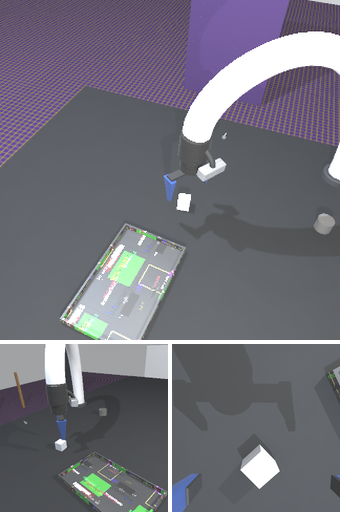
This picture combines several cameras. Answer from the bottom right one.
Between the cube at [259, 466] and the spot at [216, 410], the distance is 0.088 metres.
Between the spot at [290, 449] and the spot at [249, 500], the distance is 0.092 metres.
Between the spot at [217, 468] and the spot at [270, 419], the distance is 0.097 metres.
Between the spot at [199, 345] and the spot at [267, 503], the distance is 0.225 metres.
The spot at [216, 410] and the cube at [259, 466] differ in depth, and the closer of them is the cube at [259, 466].
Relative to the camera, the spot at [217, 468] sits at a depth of 0.176 metres.
